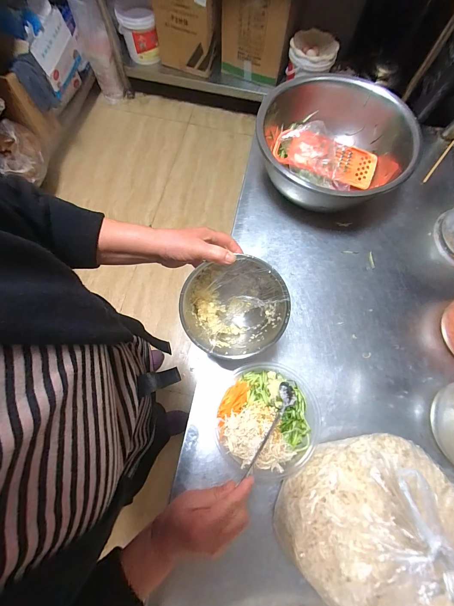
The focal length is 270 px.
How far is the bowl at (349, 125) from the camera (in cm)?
61.2
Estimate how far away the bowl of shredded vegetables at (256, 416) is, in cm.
44.9
